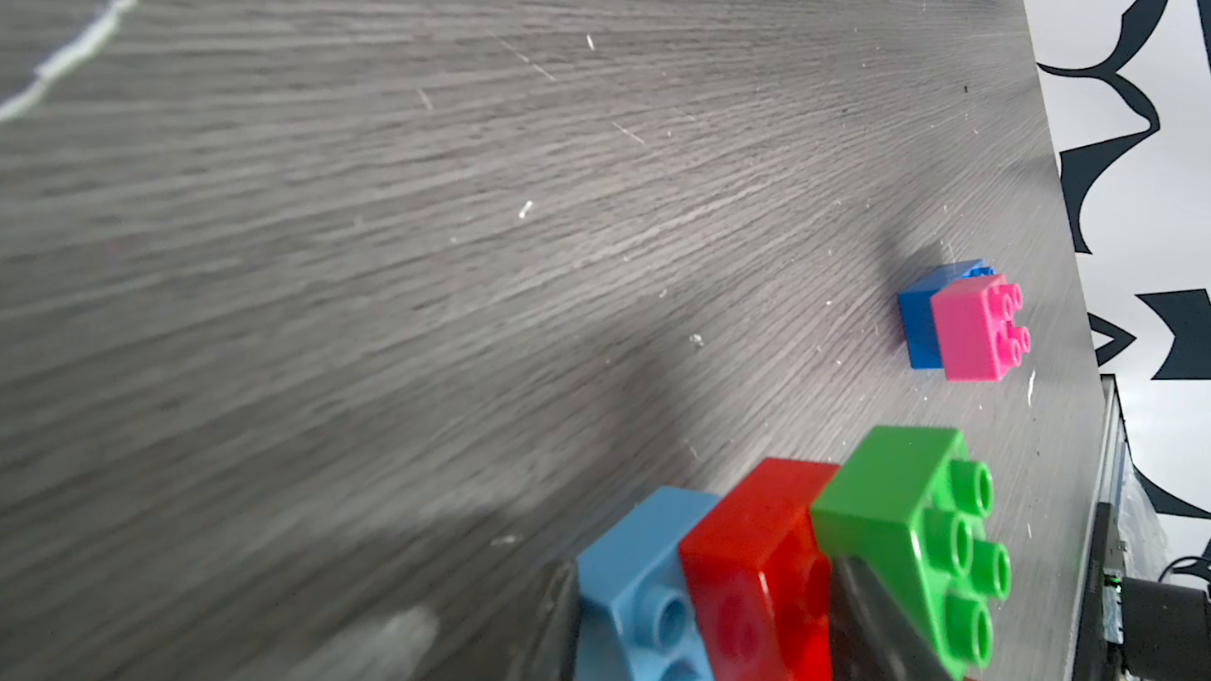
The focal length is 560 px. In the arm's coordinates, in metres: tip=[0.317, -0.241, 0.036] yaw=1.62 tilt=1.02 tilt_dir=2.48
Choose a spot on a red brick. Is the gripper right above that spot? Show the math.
Red brick: at (752, 603)
Where the gripper would land: (689, 595)
Gap right in the picture ≈ -0.003 m
Gap up in the picture ≈ 0.002 m
Picture right, in the arm's axes = (cos(yaw), sin(yaw)) = (cos(1.62), sin(1.62)) = (-0.049, 0.999)
Picture up, in the arm's axes = (-sin(yaw), cos(yaw)) = (-0.999, -0.049)
Move = gap right × picture right + gap up × picture up = -0.003 × (-0.049, 0.999) + 0.002 × (-0.999, -0.049) = (-0.002, -0.003) m
New position = tip + move = (0.317, -0.241) + (-0.002, -0.003) = (0.315, -0.244) m
Length of the move = √((-0.002)² + (-0.003)²) = 0.004 m
Lined up (within 0.02 m)? 0.004 < 0.02, so yes
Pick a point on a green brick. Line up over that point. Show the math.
Green brick: at (907, 534)
Where the gripper would land: (689, 595)
Gap right in the picture ≈ 0.012 m
Gap up in the picture ≈ 0.011 m
Picture right, in the arm's axes = (cos(yaw), sin(yaw)) = (cos(1.62), sin(1.62)) = (-0.049, 0.999)
Picture up, in the arm's axes = (-sin(yaw), cos(yaw)) = (-0.999, -0.049)
Move = gap right × picture right + gap up × picture up = 0.012 × (-0.049, 0.999) + 0.011 × (-0.999, -0.049) = (-0.012, 0.011) m
New position = tip + move = (0.317, -0.241) + (-0.012, 0.011) = (0.305, -0.230) m
Length of the move = √((-0.012)² + 0.011²) = 0.016 m
Already lined up (within 0.02 m)? 0.016 < 0.02, so yes
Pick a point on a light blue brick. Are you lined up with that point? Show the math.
Light blue brick: at (640, 626)
Where the gripper would land: (689, 595)
Gap right in the picture ≈ -0.014 m
Gap up in the picture ≈ 0.000 m
Picture right, in the arm's axes = (cos(yaw), sin(yaw)) = (cos(1.62), sin(1.62)) = (-0.049, 0.999)
Picture up, in the arm's axes = (-sin(yaw), cos(yaw)) = (-0.999, -0.049)
Move = gap right × picture right + gap up × picture up = -0.014 × (-0.049, 0.999) + 0.000 × (-0.999, -0.049) = (0.001, -0.014) m
New position = tip + move = (0.317, -0.241) + (0.001, -0.014) = (0.318, -0.255) m
Length of the move = √(0.001² + (-0.014)²) = 0.014 m
Lined up (within 0.02 m)? 0.014 < 0.02, so yes
